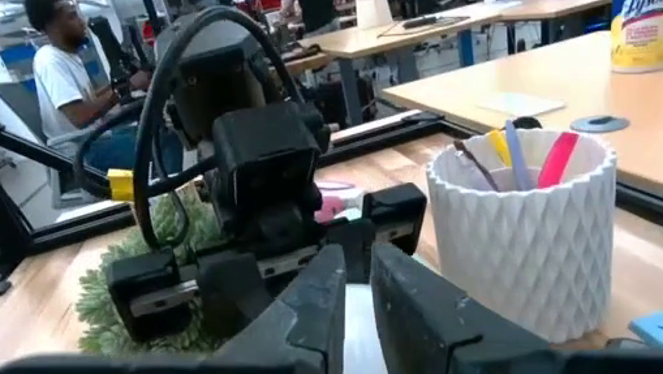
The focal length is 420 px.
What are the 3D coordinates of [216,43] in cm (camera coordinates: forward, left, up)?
(23.5, 6.4, 7.9)

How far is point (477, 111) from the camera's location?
836 millimetres

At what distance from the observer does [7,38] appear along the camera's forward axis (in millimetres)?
4101

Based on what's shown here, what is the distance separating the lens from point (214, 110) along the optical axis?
0.25 meters

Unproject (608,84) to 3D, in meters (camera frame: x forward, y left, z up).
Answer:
(0.835, -0.534, 0.198)

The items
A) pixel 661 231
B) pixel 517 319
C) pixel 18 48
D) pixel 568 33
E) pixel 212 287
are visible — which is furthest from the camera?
pixel 18 48

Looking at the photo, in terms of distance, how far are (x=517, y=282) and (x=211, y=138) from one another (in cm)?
21.0

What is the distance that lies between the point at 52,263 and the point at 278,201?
52.4 centimetres

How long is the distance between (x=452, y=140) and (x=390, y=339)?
654 mm

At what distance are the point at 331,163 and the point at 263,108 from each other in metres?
0.50

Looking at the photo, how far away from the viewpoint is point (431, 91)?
1.08 meters

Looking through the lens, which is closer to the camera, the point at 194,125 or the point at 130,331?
the point at 130,331

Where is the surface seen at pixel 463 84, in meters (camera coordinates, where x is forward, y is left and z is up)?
(1.085, -0.330, 0.259)

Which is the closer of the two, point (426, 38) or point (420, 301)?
point (420, 301)

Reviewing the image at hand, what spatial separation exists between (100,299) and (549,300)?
0.28 m

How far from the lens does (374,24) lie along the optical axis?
2.91 meters

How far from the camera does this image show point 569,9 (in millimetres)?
2407

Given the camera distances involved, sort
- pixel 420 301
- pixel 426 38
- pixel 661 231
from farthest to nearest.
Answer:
1. pixel 426 38
2. pixel 661 231
3. pixel 420 301

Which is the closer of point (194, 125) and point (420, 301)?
point (420, 301)

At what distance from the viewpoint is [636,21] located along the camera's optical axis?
2.706 ft

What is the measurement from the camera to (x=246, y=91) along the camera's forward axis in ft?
0.83

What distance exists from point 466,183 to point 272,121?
0.570 ft

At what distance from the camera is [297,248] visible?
9.30 inches
